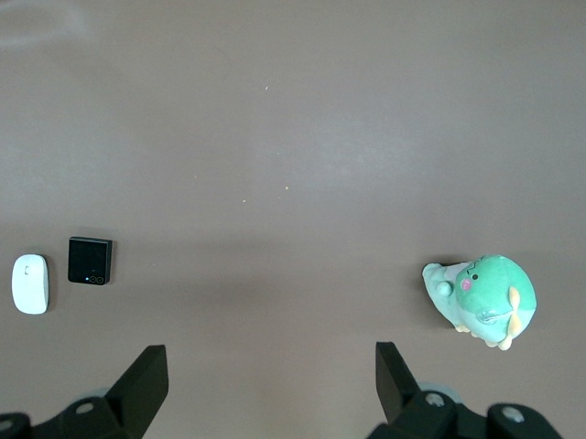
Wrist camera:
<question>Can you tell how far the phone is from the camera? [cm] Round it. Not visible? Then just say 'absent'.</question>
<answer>64 cm</answer>
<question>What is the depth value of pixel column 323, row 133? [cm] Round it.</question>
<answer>63 cm</answer>
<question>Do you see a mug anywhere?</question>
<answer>no</answer>
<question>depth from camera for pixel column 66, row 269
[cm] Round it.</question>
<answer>66 cm</answer>
